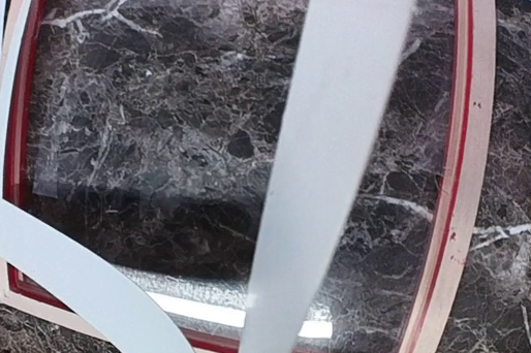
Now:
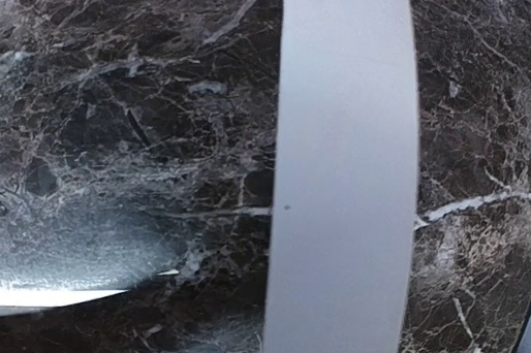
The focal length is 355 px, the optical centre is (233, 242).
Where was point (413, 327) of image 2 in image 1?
[487, 323]
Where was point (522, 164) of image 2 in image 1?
out of view
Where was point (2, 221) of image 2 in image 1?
[199, 170]
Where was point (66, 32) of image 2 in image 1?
[278, 49]
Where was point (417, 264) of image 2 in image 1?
[497, 268]
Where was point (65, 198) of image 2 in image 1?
[257, 163]
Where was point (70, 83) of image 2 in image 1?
[277, 84]
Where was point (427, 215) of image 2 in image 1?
[508, 229]
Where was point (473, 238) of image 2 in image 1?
out of view
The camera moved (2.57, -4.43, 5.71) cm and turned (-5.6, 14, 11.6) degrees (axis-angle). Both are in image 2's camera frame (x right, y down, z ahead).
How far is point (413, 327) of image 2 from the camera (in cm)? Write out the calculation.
Match in image 1: (487, 323)
Lens distortion: too large to triangulate
Estimated depth ≈ 17.9 cm
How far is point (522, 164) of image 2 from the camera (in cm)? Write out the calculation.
Match in image 1: out of view, so can't triangulate
Estimated depth ≈ 15.0 cm
